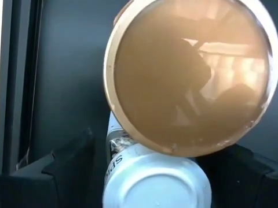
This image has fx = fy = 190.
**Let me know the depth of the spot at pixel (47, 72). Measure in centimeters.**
17.0

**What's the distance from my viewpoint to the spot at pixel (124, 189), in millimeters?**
72

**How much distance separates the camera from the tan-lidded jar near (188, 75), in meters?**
0.066

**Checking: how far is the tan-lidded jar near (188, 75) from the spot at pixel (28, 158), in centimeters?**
18.9

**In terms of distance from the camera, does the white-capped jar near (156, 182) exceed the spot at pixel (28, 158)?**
no

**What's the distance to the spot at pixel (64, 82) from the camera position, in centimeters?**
17.4

